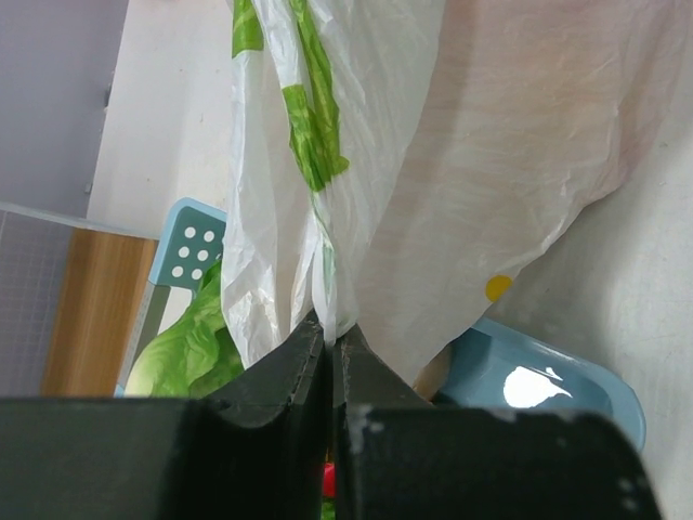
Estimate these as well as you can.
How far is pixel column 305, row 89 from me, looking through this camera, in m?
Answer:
approximately 0.117 m
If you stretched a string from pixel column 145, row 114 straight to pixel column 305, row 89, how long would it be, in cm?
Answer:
approximately 48.3 cm
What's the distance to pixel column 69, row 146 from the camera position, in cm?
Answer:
approximately 59.6 cm
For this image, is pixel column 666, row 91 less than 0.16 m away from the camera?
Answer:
no
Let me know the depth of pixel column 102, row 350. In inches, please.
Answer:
approximately 19.5 in
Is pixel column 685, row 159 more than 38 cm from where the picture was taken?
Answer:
no
